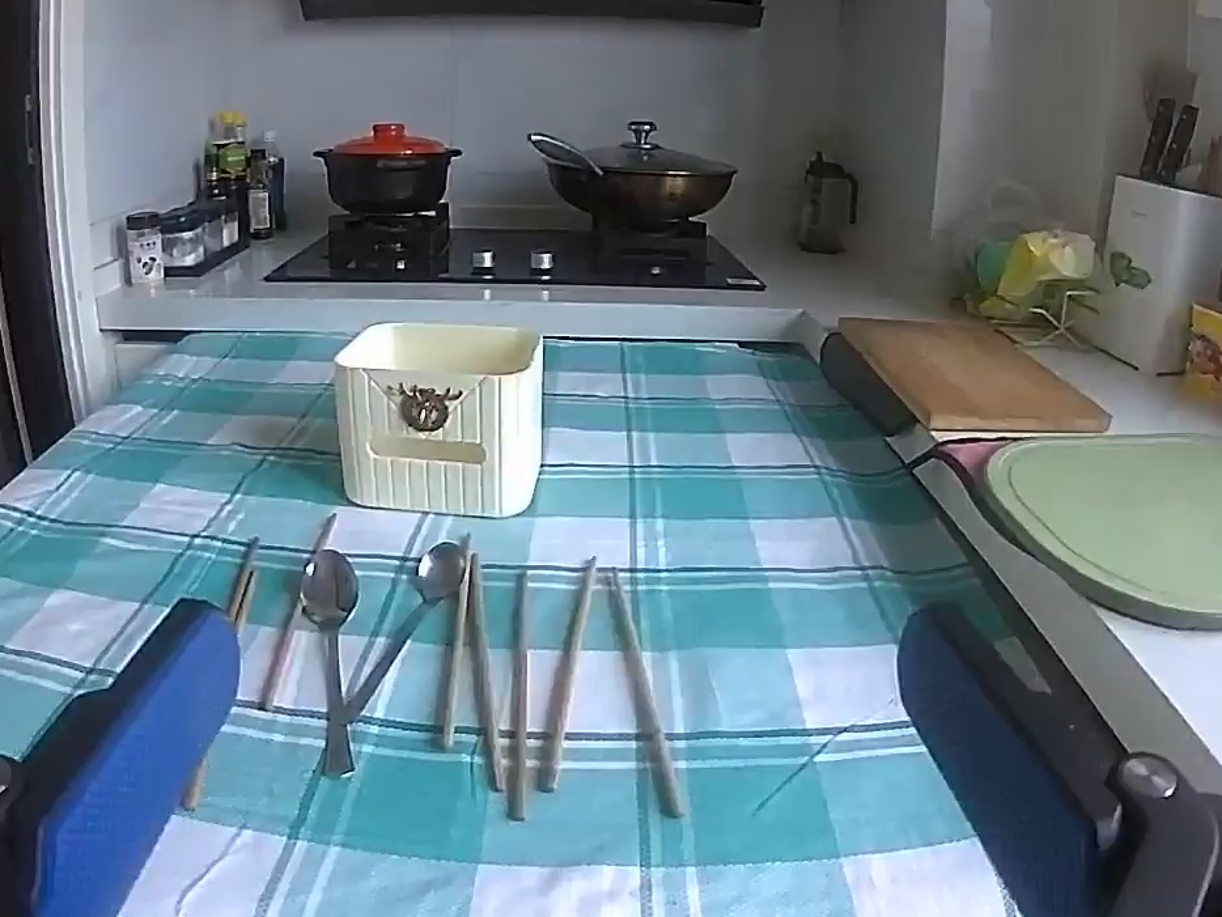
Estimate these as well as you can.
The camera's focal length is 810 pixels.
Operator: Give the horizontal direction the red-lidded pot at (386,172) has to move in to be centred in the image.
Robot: Right
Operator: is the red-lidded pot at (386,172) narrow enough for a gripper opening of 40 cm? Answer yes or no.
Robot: Yes
